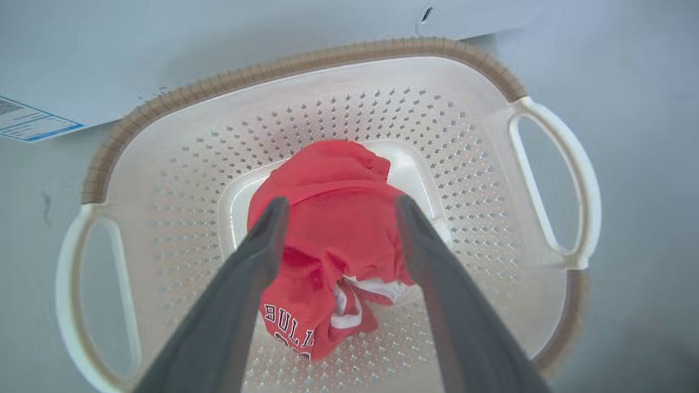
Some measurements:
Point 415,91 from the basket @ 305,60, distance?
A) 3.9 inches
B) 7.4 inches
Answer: A
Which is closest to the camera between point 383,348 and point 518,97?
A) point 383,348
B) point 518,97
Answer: B
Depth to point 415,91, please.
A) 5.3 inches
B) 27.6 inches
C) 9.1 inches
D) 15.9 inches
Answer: C
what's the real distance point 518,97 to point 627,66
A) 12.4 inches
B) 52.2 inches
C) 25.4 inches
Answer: A
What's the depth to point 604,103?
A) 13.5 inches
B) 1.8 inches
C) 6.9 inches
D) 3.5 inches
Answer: A
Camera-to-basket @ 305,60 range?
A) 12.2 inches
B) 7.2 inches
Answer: B
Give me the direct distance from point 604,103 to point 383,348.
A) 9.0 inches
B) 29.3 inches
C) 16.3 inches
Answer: C
